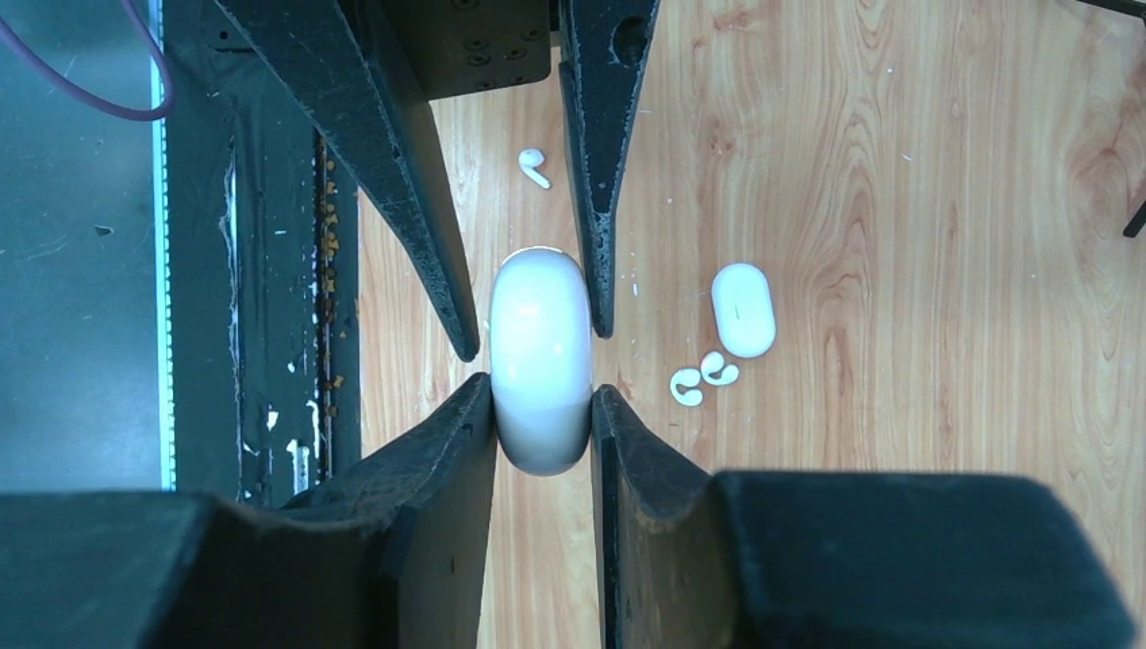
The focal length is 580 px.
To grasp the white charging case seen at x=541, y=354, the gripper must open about one inch.
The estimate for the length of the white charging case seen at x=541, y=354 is two inches.
